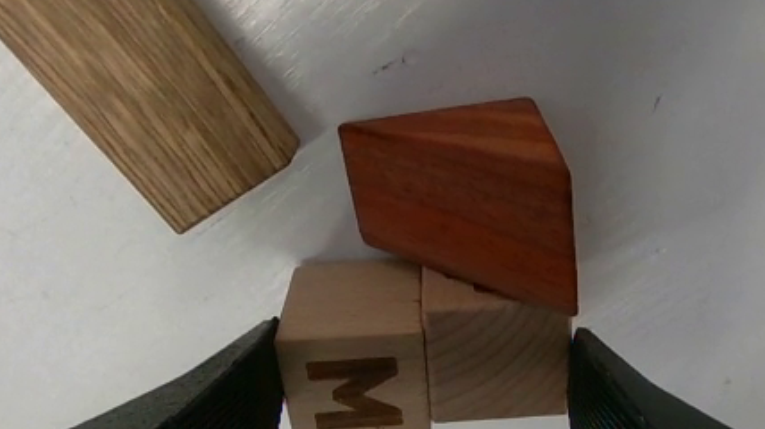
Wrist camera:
> If only the long oak block near (124,52) can be moved, which way, left or right, should it go in the camera image to line up with the gripper?
Right.
> From the camera's perspective, if the gripper moves sideways to knock the long oak block near (124,52) aside, is the gripper side farthest from the long oak block near (124,52) its right or left?
Right.
